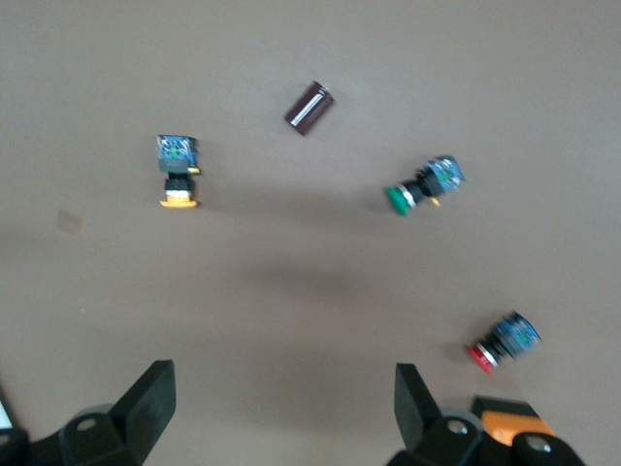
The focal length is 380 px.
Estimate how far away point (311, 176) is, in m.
0.433
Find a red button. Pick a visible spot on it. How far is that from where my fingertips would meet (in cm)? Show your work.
Where the fingertips would meet: pixel (288, 371), depth ~ 16.4 cm
Red button: pixel (504, 342), depth ~ 44.9 cm
Ahead = object depth - fingertip depth = 44.9 - 16.4 = 28.5 cm
Right of the fingertips ~ 24.1 cm
Down from the fingertips ~ 7.0 cm
Straight-line distance = sqrt(ahead**2 + right**2 + down**2) = sqrt(28.5**2 + 24.1**2 + 7.0**2) = 38.0 cm
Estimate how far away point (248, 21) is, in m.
0.398
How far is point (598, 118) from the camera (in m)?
0.411
